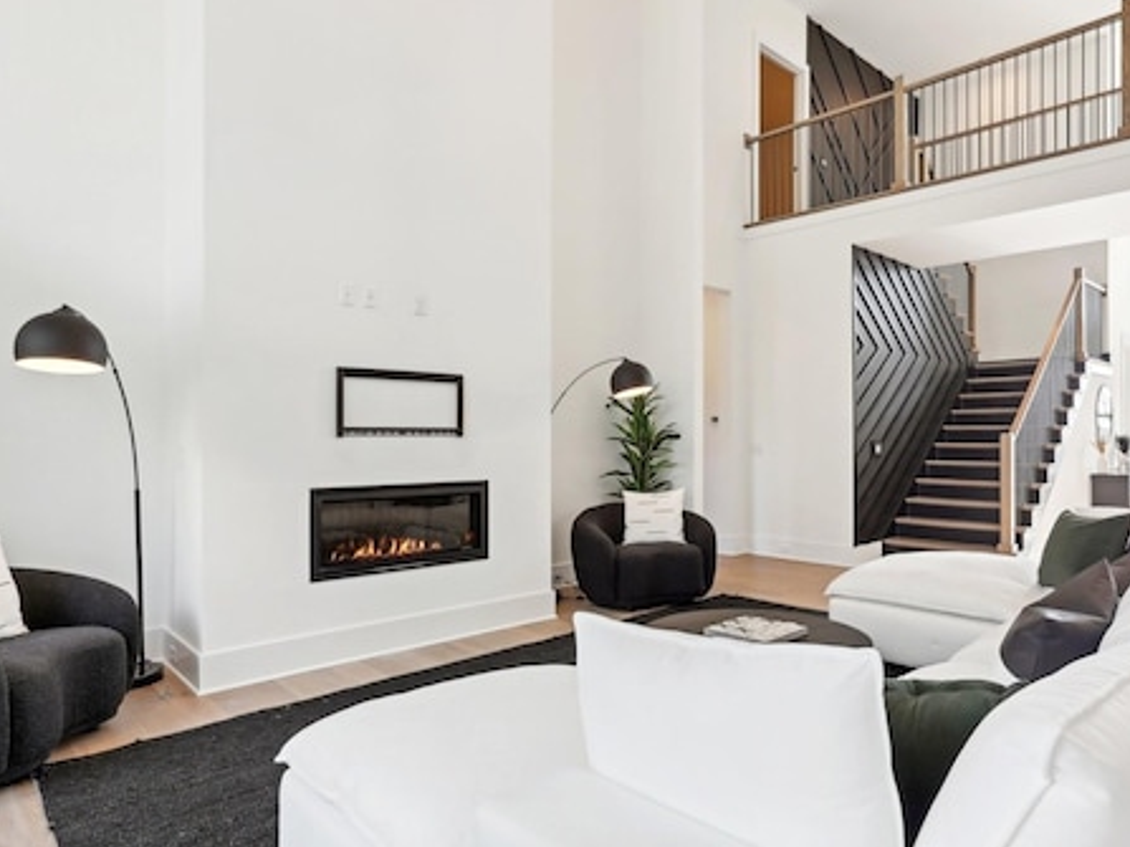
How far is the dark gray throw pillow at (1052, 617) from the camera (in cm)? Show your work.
Opposite edges: (1000, 660), (1116, 586)
Real size ≈ 29.9 cm
Size in pixels = sqrt((1116 - 1000)^2 + (660 - 586)^2) = 138 px
Focal length ≈ 770 px
Depth = focal length * real size / size in pixels = 770 * 29.9 / 138 = 166.8 cm
